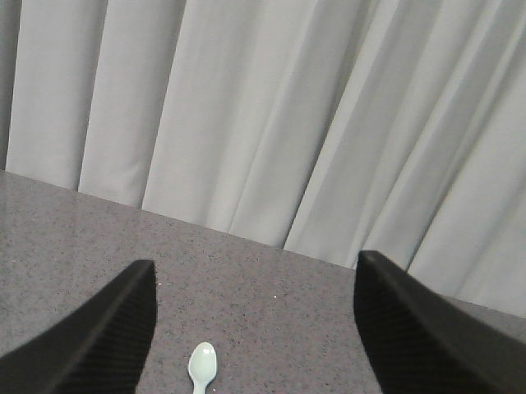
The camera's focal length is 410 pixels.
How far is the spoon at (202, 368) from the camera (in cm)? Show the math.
Actual size ~ 3.3 cm
Edges: (187, 368), (216, 368)
Size in the image = 216 - 187 = 29 px
Distance from the camera = focal length * actual size / size in the image = 410 * 3.3 / 29 = 46.7 cm
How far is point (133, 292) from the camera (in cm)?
9.6
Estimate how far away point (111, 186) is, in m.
0.750
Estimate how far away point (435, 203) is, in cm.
71.8
